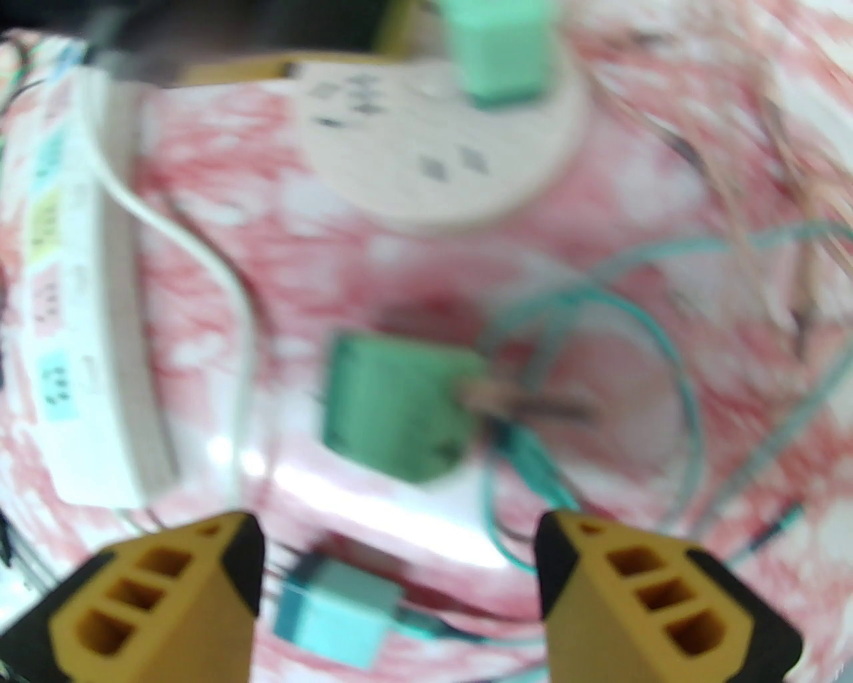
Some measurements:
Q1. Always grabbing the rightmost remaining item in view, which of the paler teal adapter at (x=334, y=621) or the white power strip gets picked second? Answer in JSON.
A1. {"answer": "the white power strip"}

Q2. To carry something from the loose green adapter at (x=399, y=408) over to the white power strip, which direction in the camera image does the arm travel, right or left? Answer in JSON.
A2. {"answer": "left"}

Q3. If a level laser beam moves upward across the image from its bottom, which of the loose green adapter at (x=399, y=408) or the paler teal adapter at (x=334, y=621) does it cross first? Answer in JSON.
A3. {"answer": "the paler teal adapter"}

